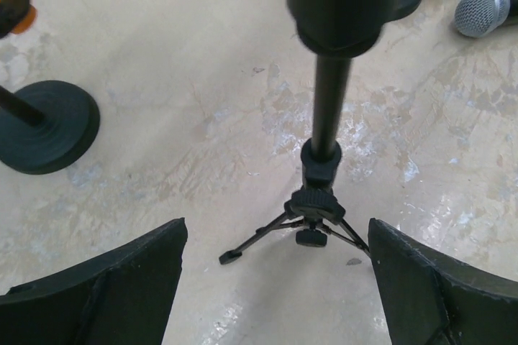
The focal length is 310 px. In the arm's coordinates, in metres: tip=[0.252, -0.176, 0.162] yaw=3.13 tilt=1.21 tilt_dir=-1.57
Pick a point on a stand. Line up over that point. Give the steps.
Stand: at (45, 120)
Spot straight below the gripper: (288, 259)
Error right in the image: about -0.258 m
Error up in the image: about 0.139 m
Image right, in the arm's axes = (cos(yaw), sin(yaw)) = (cos(3.13), sin(3.13)) = (-1.000, 0.012)
Image up, in the arm's axes = (-sin(yaw), cos(yaw)) = (-0.012, -1.000)
Move = error right * image right + error up * image up = -0.258 * (-1.000, 0.012) + 0.139 * (-0.012, -1.000) = (0.256, -0.142) m
Target = tip + move = (0.252, -0.176) + (0.256, -0.142) = (0.508, -0.318) m
Distance to move = sqrt(0.256^2 + (-0.142)^2) = 0.293 m
Lined up to begin with (within 0.02 m)? 0.293 >= 0.02, so no
